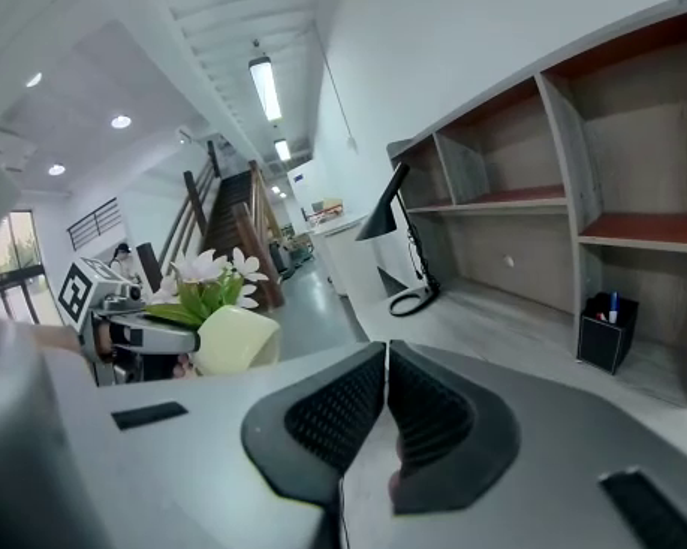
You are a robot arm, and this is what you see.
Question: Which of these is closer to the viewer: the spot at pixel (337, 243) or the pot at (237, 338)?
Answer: I'd say the pot at (237, 338).

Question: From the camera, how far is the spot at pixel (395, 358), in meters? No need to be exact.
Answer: Its depth is about 0.10 meters.

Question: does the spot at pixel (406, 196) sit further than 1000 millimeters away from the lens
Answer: Nope

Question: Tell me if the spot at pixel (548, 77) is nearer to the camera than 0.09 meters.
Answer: Nope

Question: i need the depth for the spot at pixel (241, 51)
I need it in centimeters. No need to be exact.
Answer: Approximately 150 centimeters.

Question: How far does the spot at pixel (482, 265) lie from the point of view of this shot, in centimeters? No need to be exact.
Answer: About 71 centimeters.

